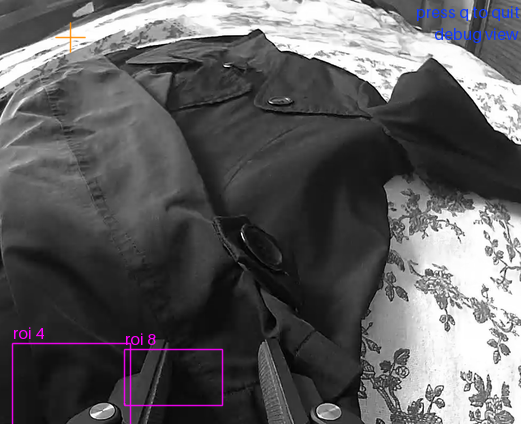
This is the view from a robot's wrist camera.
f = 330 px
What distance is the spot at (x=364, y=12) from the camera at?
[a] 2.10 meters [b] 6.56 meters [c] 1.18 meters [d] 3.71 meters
c
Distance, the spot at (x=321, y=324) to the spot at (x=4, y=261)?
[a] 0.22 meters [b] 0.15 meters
b
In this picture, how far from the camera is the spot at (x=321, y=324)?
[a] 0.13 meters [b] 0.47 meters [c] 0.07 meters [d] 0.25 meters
a
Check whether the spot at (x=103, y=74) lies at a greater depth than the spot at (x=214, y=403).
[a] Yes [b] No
a
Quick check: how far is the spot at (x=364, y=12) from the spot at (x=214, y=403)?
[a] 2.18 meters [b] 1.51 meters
b
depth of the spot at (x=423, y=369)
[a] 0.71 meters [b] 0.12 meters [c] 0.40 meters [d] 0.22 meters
b
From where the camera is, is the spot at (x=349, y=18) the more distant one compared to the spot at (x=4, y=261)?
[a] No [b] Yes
b
